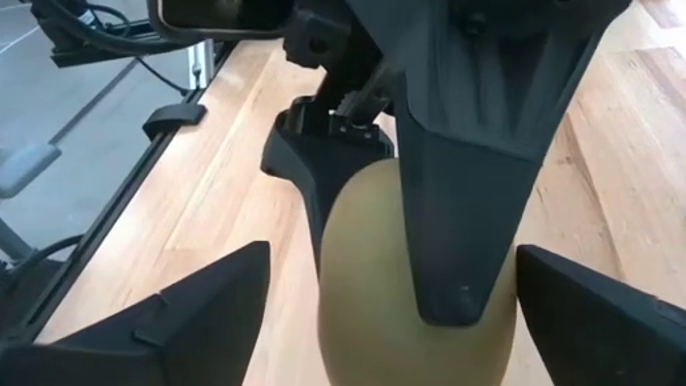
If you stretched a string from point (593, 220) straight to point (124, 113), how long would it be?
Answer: approximately 2213 mm
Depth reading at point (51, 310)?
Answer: approximately 284 mm
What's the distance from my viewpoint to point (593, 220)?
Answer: approximately 234 mm
